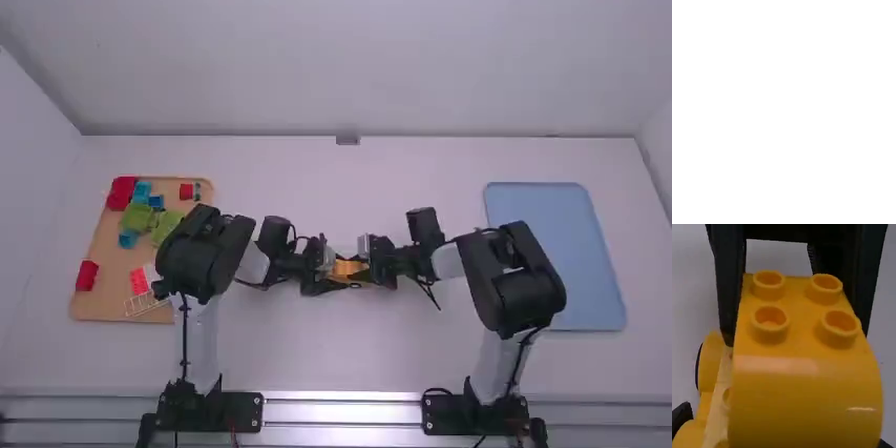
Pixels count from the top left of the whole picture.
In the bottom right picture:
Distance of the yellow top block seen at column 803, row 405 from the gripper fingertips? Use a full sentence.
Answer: The distance from the fingertips to the yellow top block seen at column 803, row 405 is 57 mm.
